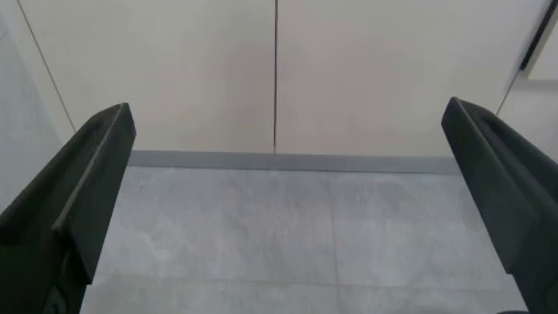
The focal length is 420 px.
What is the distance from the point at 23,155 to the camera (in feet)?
2.331

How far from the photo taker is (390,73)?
2.436 feet

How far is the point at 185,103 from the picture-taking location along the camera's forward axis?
0.789 meters

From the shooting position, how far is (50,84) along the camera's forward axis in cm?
74.6

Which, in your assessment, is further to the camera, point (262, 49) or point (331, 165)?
point (331, 165)

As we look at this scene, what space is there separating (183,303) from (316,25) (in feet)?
1.860

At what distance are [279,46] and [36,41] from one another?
417mm

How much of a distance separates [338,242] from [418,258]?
163mm

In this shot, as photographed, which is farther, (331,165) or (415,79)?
(331,165)

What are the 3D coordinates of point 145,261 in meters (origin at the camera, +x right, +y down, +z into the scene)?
(-0.276, 0.216, 0.851)

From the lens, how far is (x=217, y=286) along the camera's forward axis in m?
0.823

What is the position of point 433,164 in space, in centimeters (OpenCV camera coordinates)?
(36.1, 1.6, 99.0)

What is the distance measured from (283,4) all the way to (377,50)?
0.183 metres

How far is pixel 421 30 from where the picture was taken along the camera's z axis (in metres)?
0.673

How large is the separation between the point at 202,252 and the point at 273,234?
153 mm

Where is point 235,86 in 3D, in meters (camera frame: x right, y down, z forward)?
(-0.082, -0.131, 0.761)

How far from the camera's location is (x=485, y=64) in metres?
0.727

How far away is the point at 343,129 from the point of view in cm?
85.0

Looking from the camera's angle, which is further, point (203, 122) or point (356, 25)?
point (203, 122)

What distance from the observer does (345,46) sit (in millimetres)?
697

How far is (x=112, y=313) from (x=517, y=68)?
2.836ft
